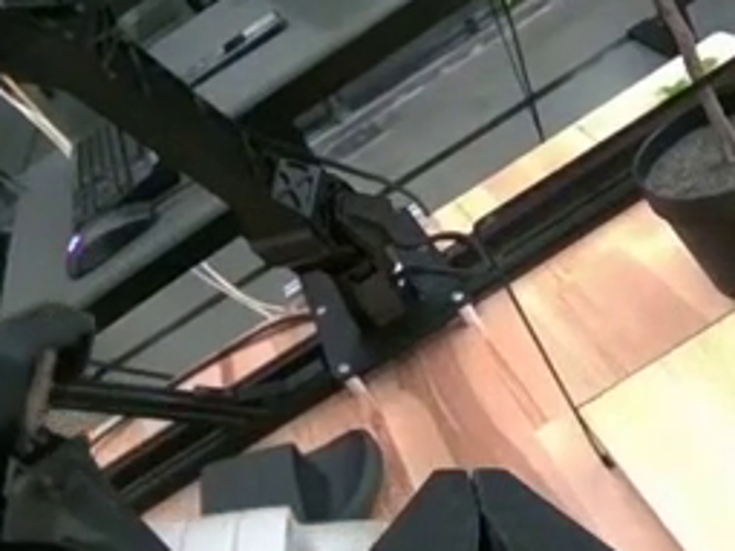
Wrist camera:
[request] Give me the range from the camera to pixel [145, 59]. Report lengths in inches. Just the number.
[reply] 23.5
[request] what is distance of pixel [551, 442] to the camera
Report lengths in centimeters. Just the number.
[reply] 59.3
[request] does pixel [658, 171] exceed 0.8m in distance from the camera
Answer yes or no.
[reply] No
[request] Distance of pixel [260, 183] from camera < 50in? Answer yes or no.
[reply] Yes
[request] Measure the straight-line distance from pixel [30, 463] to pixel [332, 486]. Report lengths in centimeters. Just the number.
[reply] 27.4
